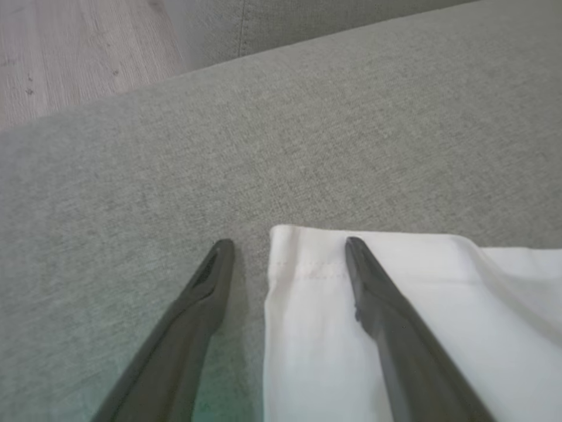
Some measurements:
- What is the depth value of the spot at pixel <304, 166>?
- around 10.7 centimetres
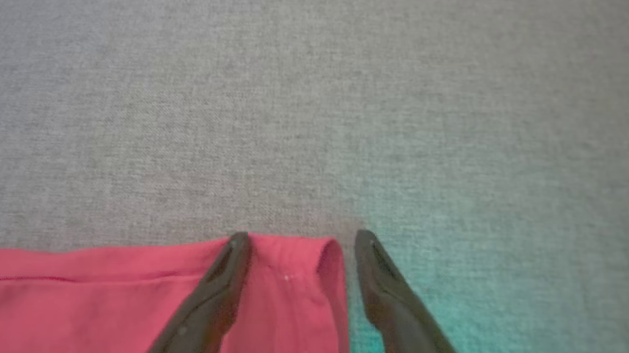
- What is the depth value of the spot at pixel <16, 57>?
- around 13.1 centimetres
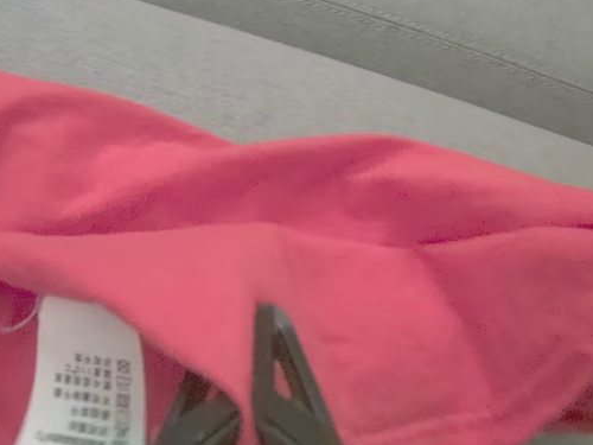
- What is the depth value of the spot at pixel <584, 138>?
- around 47.7 centimetres
